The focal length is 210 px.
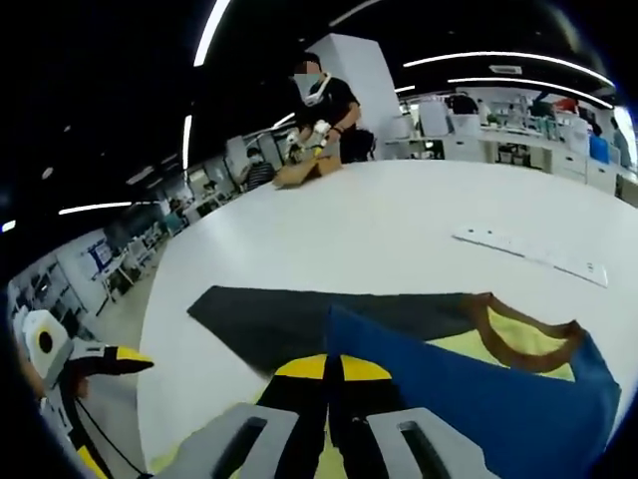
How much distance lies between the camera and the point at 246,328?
0.857ft

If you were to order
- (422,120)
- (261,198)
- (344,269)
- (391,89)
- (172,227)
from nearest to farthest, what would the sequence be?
(344,269), (261,198), (422,120), (391,89), (172,227)

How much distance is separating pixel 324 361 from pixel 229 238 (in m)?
0.65

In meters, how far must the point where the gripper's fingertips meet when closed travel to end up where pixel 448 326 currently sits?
0.12

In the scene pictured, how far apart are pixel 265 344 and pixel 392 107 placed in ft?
10.57

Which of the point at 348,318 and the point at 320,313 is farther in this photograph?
the point at 320,313

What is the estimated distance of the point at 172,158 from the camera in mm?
4017

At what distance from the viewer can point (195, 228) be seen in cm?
111.2

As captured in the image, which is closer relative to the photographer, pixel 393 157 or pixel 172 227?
pixel 393 157

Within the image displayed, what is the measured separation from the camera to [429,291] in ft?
0.74

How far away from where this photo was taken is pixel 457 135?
152.3 centimetres

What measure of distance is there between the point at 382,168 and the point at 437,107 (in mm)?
1570

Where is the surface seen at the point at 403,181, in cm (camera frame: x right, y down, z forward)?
(23.4, -24.3, 61.1)

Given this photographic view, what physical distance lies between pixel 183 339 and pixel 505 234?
55.8cm

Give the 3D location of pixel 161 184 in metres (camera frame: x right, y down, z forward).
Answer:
(-4.467, -1.976, 4.085)

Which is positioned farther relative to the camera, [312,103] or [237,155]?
[237,155]

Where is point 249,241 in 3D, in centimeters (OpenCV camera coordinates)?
(-21.4, -4.3, 54.2)

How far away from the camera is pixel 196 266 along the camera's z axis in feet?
1.73

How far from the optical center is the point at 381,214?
44.5cm

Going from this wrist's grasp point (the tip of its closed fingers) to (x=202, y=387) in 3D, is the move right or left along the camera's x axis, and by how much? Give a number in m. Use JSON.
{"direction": "left", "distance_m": 0.165}

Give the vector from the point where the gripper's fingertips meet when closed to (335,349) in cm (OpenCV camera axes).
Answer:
(-0.8, -0.2, -1.2)

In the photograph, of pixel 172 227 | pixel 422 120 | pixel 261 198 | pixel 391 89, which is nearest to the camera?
pixel 261 198

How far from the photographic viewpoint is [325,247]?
390 millimetres

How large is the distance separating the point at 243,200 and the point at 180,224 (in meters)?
4.08

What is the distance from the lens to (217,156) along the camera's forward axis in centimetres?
463.8

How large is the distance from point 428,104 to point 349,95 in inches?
45.44

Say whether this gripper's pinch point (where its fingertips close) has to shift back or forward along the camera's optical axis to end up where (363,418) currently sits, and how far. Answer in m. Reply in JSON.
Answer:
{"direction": "back", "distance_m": 0.073}
